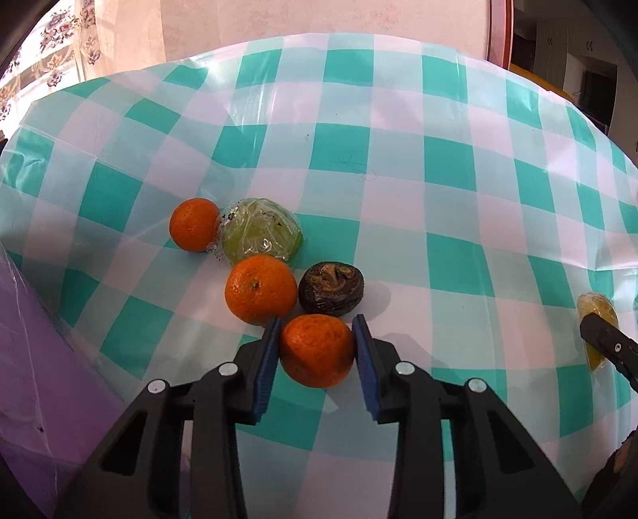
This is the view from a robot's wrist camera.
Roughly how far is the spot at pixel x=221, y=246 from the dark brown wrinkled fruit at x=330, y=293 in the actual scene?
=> 90 millimetres
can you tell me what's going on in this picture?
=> a black two-fingered gripper is reaching toward a small group of fruit or vegetables on a covered table, with another gripper partly visible at the right edge.
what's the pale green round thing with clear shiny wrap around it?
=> it looks like a green fruit or vegetable wrapped in clear plastic.
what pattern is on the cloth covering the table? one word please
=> checkered
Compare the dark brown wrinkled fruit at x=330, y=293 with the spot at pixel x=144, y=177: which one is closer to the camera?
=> the dark brown wrinkled fruit at x=330, y=293
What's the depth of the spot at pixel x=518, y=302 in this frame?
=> 145 millimetres
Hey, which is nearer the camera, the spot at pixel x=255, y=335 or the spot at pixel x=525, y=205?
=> the spot at pixel x=255, y=335
